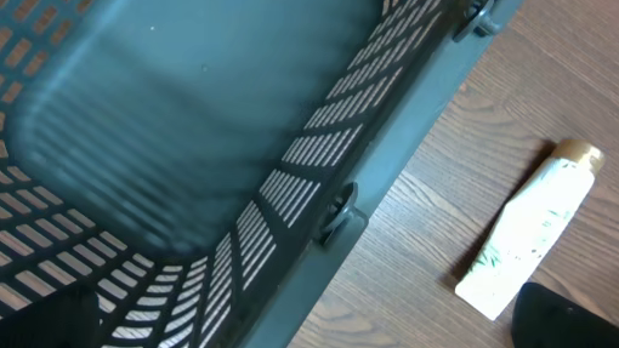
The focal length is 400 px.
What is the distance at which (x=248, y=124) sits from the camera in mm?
385

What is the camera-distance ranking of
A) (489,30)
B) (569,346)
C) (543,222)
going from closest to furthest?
1. (569,346)
2. (489,30)
3. (543,222)

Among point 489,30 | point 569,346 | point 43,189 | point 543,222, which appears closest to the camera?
point 569,346

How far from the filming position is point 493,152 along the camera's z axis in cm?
45.0

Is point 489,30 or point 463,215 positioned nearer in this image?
point 489,30

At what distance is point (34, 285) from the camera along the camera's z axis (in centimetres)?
22.8

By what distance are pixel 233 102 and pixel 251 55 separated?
51mm

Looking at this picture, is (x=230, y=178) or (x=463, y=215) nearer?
(x=230, y=178)

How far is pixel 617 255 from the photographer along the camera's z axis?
46.7cm

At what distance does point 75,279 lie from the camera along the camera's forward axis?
25.8 cm

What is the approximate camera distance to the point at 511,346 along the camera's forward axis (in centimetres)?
45.2

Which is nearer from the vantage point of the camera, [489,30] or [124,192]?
[489,30]

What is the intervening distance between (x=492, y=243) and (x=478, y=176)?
2.93 inches

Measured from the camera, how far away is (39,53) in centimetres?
34.0

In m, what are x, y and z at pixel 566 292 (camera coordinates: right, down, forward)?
(0.296, 0.137, 0.460)

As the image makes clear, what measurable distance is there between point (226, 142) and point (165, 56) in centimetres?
10.2

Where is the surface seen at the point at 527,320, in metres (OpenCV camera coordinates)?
(0.049, 0.033, 0.089)

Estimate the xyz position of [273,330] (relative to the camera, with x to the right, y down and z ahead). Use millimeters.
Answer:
(-13, 55, 140)

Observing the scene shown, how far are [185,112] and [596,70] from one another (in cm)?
47.2

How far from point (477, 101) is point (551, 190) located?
0.124 m

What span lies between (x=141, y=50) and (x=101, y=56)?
0.038 m

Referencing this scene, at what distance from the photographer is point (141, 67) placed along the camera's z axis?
37.4 cm

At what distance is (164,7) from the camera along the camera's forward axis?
37.6 cm
